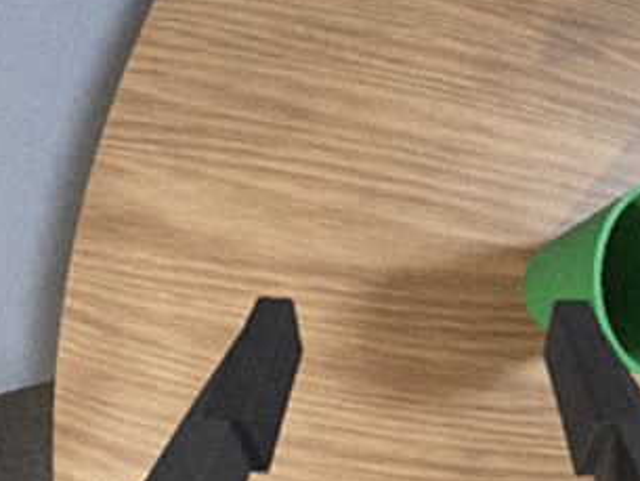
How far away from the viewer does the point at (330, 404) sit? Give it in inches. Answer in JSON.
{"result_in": 10.0}
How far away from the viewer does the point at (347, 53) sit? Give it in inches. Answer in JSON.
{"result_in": 10.9}
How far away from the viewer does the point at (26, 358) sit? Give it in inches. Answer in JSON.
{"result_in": 19.4}
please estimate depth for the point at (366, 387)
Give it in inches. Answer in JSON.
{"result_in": 10.0}
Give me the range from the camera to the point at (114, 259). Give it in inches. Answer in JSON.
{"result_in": 10.7}
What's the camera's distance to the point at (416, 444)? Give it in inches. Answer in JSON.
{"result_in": 9.8}
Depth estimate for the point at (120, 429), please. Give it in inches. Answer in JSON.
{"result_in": 10.3}
